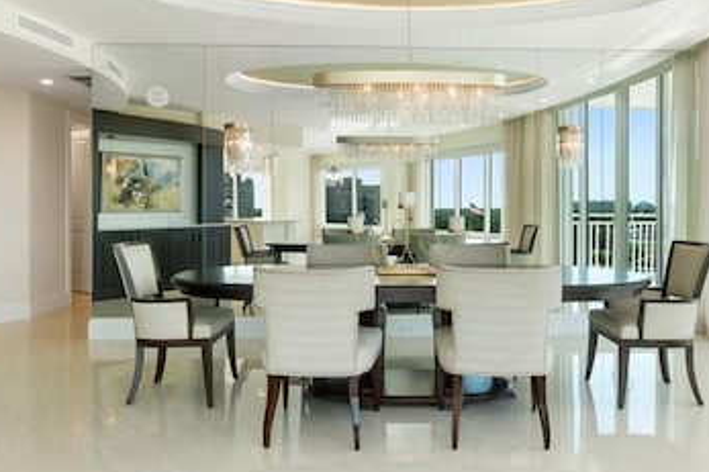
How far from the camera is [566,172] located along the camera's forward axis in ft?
25.5

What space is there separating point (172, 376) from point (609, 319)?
3019 millimetres

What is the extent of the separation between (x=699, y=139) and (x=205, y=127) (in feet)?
15.1

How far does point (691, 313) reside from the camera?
3988 millimetres

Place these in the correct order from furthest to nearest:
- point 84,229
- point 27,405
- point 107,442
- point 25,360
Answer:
point 84,229, point 25,360, point 27,405, point 107,442

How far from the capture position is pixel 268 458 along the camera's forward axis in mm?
3304

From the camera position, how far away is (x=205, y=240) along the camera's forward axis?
669cm

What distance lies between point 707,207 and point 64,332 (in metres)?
6.08

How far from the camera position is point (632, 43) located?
5.90 meters

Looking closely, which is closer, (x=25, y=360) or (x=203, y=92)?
(x=25, y=360)

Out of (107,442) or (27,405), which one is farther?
(27,405)

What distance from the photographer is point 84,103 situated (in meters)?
8.15

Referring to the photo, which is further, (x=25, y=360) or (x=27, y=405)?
(x=25, y=360)

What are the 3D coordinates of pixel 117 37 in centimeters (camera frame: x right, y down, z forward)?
(-201, -169, 592)

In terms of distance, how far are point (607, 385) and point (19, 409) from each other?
12.0ft

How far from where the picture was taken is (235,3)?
5.21 meters

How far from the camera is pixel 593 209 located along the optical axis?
7.63 meters

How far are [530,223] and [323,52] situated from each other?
3057mm

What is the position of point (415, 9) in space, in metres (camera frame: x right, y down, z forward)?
(0.52, -1.89, 5.62)

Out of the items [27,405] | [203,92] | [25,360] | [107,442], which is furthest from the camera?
[203,92]

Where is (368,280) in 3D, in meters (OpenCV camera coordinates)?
(0.08, 0.22, 3.38)

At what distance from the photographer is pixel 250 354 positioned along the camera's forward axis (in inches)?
222

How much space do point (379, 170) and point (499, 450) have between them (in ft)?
11.8
